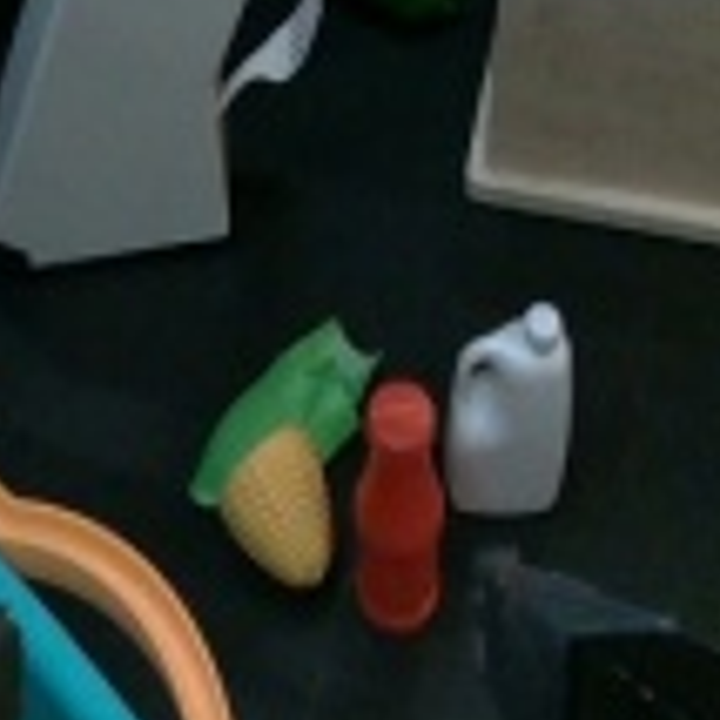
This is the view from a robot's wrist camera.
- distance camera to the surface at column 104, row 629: 207 millimetres
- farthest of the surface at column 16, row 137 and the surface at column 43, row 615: the surface at column 16, row 137
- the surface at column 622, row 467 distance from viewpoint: 363 millimetres
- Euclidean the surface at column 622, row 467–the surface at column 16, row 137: 229 millimetres
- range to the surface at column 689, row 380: 384 millimetres
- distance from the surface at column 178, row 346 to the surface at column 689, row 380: 181 millimetres
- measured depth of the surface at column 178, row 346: 386 millimetres
